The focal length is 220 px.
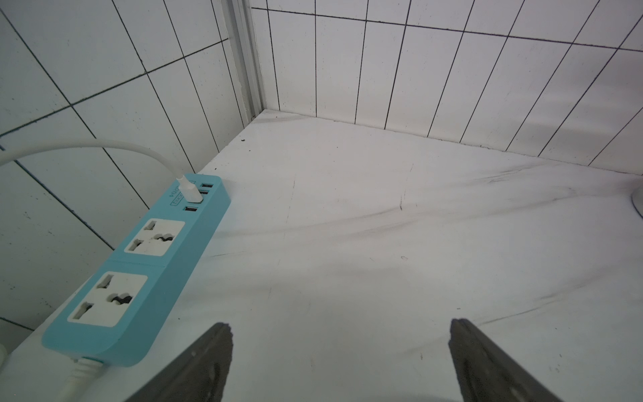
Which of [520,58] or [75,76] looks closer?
[75,76]

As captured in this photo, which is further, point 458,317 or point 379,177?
point 379,177

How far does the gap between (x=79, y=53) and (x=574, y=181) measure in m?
0.613

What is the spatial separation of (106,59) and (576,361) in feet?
1.674

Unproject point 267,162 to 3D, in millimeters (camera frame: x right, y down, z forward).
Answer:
(-85, -48, 307)

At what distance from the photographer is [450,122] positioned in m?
0.385

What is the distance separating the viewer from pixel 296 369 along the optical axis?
0.154m

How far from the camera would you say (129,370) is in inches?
5.75

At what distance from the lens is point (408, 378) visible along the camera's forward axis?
0.153 metres

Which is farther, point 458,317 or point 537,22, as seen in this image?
point 537,22

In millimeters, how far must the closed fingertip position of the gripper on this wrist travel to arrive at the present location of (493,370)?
56

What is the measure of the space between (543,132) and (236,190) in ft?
1.538

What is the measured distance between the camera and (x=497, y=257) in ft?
0.731

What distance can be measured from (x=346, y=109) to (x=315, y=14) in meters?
0.142

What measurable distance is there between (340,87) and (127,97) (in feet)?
0.994

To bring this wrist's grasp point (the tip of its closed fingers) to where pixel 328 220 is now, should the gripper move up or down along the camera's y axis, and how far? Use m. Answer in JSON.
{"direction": "up", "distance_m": 0.030}

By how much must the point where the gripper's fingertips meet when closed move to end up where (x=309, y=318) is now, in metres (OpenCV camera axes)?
(-0.016, 0.036, 0.081)

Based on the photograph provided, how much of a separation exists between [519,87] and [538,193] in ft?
0.510

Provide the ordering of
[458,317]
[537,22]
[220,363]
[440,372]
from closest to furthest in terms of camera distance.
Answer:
1. [220,363]
2. [440,372]
3. [458,317]
4. [537,22]

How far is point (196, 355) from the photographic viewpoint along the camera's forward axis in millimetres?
73

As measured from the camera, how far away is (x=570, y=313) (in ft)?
0.623

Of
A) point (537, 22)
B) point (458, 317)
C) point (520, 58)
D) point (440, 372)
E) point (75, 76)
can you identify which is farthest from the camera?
point (520, 58)

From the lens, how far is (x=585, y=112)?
331 mm

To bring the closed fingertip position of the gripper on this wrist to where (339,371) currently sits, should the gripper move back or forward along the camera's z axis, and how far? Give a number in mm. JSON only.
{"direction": "forward", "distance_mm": 59}

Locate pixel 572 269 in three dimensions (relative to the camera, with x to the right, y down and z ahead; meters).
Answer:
(0.235, 0.063, 0.218)

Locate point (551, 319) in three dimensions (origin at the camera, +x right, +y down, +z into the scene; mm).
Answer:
(182, 92, 185)

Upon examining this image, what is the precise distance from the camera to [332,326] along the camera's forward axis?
0.173m
